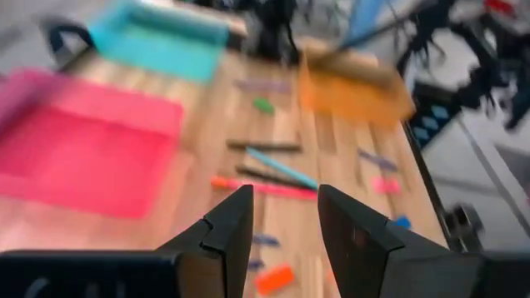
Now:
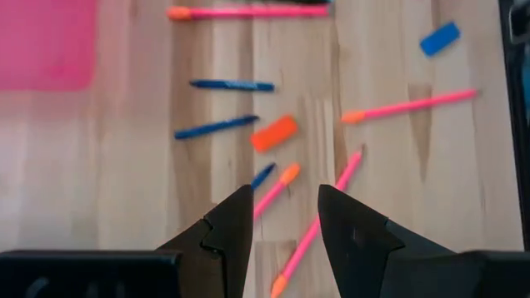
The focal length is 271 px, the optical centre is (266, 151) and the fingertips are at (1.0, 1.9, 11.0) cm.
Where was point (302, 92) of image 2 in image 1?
[298, 249]
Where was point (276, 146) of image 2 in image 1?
[277, 290]
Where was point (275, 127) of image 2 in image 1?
[276, 273]
